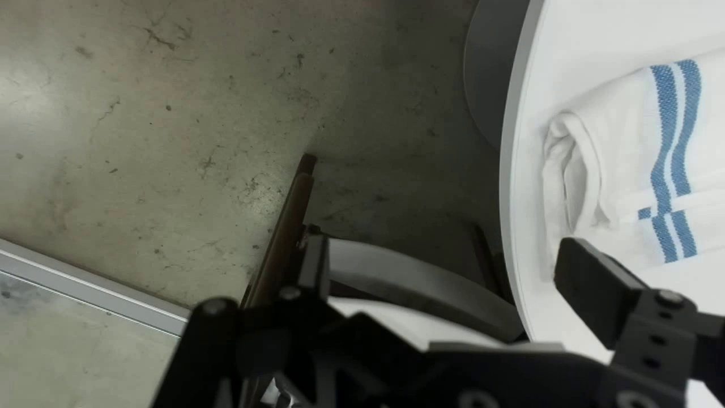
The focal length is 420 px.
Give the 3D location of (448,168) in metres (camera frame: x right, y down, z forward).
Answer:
(0.229, -0.096, 1.102)

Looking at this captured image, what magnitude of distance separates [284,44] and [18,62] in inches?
24.87

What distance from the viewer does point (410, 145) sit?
3.536 ft

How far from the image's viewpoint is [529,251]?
333 millimetres

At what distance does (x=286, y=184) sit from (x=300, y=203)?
324 mm

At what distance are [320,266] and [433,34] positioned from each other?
3.132 feet

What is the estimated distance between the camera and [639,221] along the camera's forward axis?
1.039 feet

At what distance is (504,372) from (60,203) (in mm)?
1349

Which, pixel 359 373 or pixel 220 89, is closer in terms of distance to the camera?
pixel 359 373

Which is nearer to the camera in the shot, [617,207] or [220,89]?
[617,207]

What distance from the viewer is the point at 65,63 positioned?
989 mm

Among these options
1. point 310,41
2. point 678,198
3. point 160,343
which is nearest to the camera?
point 678,198

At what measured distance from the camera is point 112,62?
0.99m

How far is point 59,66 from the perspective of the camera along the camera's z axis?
3.252 feet

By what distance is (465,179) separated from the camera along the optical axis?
3.655 ft

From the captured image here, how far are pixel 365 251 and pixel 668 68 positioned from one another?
18.97 inches

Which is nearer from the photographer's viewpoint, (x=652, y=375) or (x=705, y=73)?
(x=652, y=375)

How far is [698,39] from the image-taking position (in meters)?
0.27

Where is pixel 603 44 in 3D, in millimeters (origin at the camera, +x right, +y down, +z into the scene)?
(159, -105, 275)

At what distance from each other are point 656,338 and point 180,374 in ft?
0.34

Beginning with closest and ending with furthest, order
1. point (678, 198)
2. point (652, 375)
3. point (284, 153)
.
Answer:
1. point (652, 375)
2. point (678, 198)
3. point (284, 153)

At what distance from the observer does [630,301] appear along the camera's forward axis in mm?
123

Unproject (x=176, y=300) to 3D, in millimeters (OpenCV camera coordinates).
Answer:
(-565, 292, 1265)
